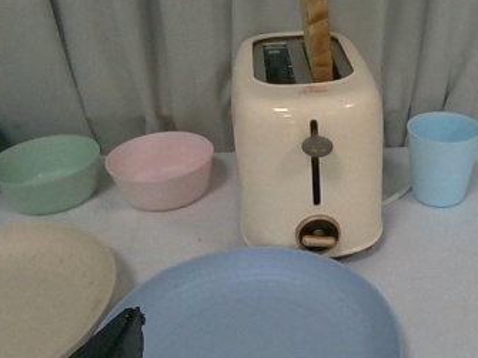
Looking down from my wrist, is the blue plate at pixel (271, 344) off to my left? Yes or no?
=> yes
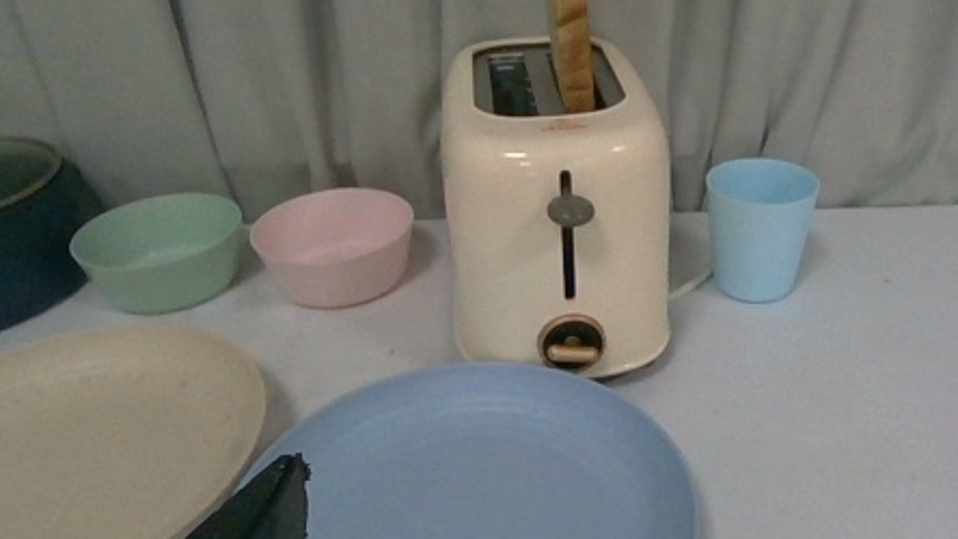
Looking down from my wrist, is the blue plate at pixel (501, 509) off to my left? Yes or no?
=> yes
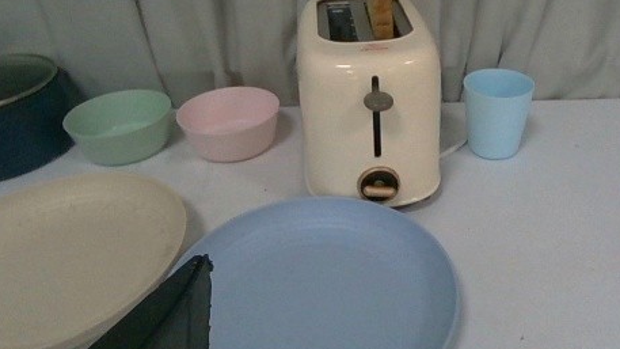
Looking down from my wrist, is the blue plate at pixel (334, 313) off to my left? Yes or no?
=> yes
